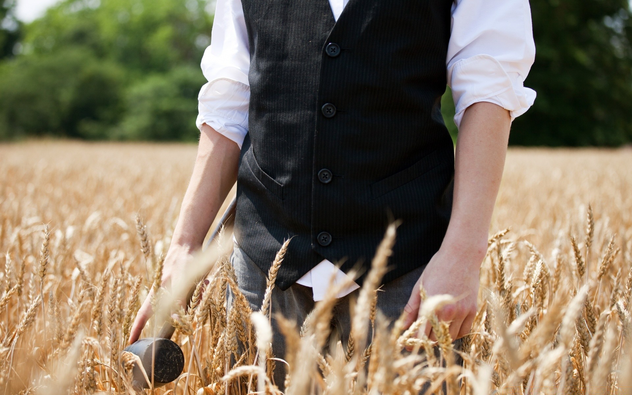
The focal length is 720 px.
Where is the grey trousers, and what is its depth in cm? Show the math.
Position in the image: (304, 301)
Opposite edges: (230, 300), (404, 305)
Apparent span = √((404 - 230)² + (305 - 300)²) = 174 px
Physical span ≈ 30.6 cm
Distance = focal length · physical span / apparent span = 720 · 30.6 / 174 = 126.6 cm
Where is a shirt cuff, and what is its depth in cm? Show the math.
Position in the image: (487, 86)
Opposite edges: (447, 76), (535, 98)
Apparent span = √((535 - 447)² + (98 - 76)²) = 91 px
Physical span ≈ 14.4 cm
Distance = focal length · physical span / apparent span = 720 · 14.4 / 91 = 113.9 cm
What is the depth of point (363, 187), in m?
1.177
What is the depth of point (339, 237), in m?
1.185
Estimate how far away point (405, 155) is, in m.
1.181
